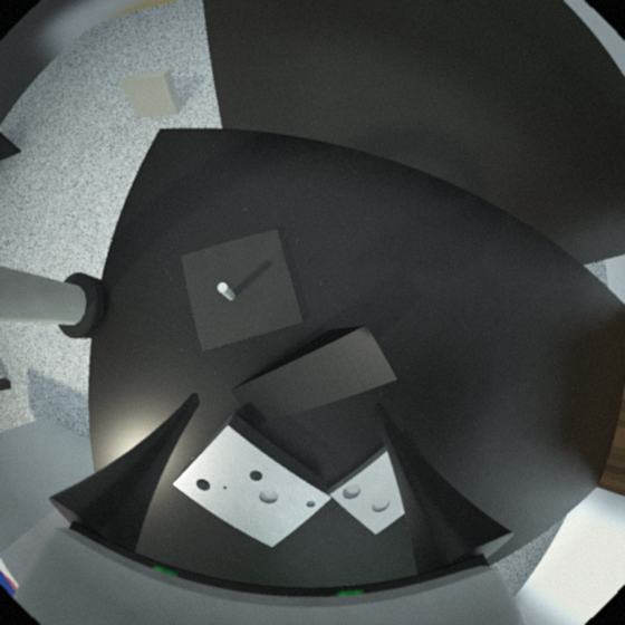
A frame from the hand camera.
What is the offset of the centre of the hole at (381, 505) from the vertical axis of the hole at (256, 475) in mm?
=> 187 mm
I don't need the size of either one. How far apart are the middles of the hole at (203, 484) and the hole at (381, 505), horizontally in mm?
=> 237 mm
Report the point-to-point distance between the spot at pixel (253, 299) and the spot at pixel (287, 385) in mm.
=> 104 mm
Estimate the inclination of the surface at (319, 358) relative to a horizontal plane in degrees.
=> 41 degrees
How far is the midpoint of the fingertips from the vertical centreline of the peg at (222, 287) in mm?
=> 93 mm
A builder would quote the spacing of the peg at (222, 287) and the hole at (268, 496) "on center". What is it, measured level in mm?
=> 230 mm
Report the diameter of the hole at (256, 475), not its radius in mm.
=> 14 mm
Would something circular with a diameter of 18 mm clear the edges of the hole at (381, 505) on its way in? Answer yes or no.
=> yes
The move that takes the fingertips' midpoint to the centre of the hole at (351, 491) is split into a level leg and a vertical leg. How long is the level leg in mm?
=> 199 mm
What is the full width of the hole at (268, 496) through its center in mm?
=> 22 mm
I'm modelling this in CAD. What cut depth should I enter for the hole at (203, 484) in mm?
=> 18 mm
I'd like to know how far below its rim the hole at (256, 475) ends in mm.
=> 14 mm
